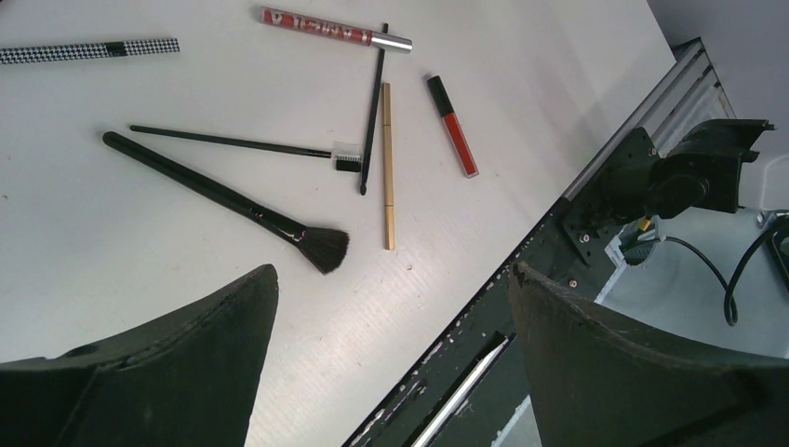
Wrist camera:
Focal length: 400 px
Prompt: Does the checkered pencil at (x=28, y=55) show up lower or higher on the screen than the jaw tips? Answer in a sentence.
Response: The checkered pencil at (x=28, y=55) is higher in the 2D image.

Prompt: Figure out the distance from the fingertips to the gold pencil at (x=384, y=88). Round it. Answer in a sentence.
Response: From the end effector fingertips to the gold pencil at (x=384, y=88) it is 26 centimeters.

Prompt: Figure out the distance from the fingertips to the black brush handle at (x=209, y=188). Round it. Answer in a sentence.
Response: From the end effector fingertips to the black brush handle at (x=209, y=188) it is 21 centimeters.

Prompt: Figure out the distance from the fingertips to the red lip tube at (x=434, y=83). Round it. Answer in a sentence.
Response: From the end effector fingertips to the red lip tube at (x=434, y=83) it is 29 centimeters.

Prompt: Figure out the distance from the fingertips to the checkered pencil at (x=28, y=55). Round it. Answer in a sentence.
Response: From the end effector fingertips to the checkered pencil at (x=28, y=55) it is 29 centimeters.

